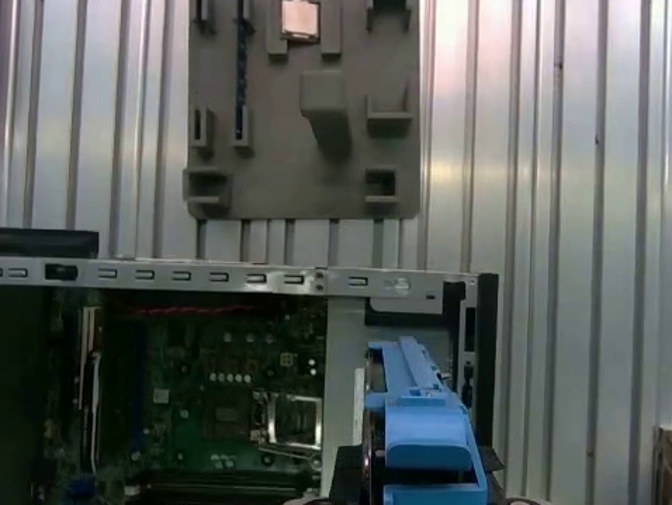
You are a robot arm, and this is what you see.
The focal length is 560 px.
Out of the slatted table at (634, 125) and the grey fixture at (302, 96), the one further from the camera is the slatted table.
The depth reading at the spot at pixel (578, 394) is 488 mm.
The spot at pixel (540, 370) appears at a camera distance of 490 mm.
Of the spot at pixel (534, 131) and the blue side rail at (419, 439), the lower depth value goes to the blue side rail at (419, 439).
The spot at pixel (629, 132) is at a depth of 493 mm.
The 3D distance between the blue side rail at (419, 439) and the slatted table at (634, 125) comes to 478 mm.
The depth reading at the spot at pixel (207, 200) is 469 mm.
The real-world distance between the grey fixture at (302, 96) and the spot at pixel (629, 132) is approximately 317 mm.
